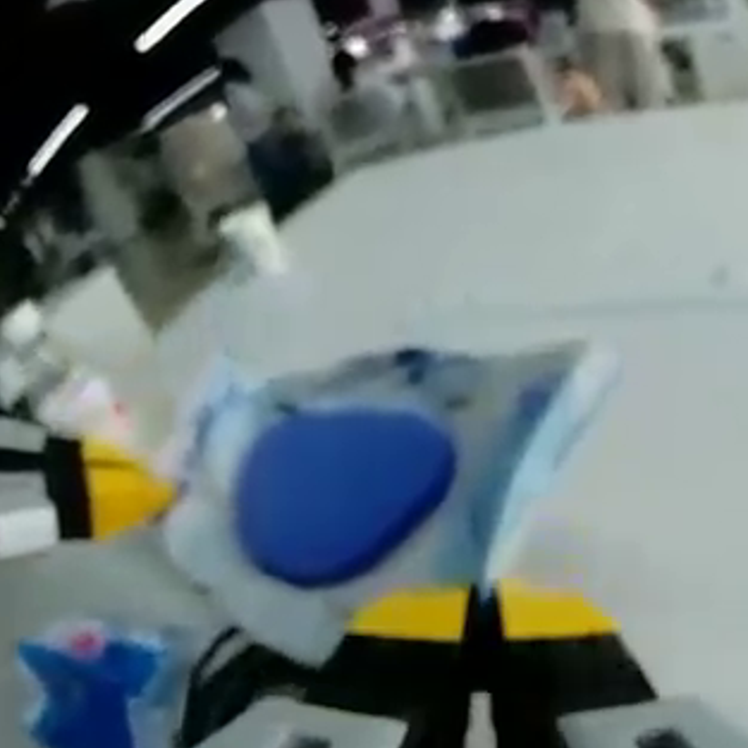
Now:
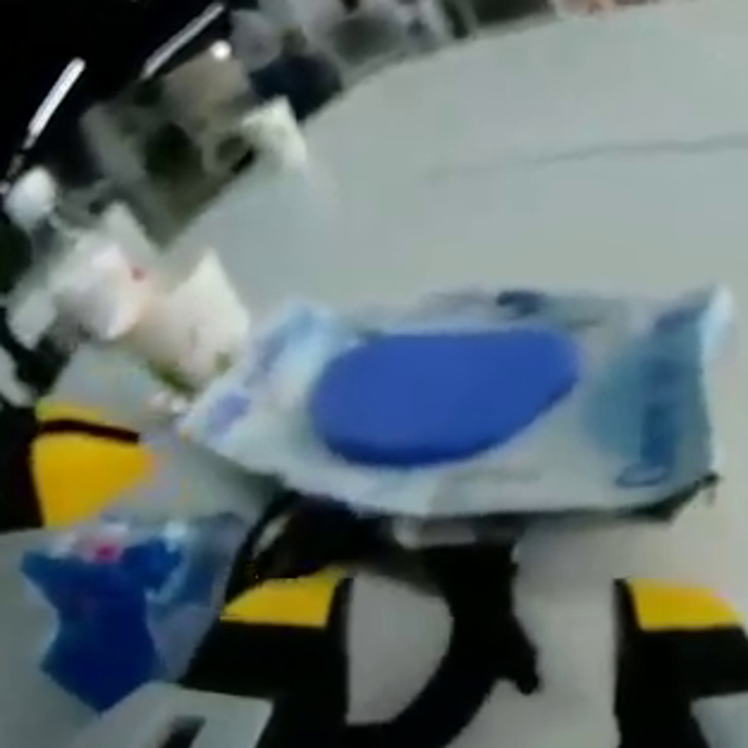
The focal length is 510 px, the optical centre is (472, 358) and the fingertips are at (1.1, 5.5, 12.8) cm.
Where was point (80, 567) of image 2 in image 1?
[64, 655]
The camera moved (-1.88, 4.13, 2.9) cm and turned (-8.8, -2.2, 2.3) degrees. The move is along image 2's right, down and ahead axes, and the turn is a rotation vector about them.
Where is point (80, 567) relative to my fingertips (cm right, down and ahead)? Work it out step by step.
Same point in image 1: (64, 655)
Lens distortion: too large to triangulate
Depth by eye: about 16.8 cm
Right of the camera: about -18.1 cm
Down from the camera: about 9.6 cm
Offset = (right, down, depth) - fingertips = (-18.1, 9.6, 16.8) - (1.1, 5.5, 12.8) = (-19.2, 4.1, 4.0) cm
Between the fingers? no
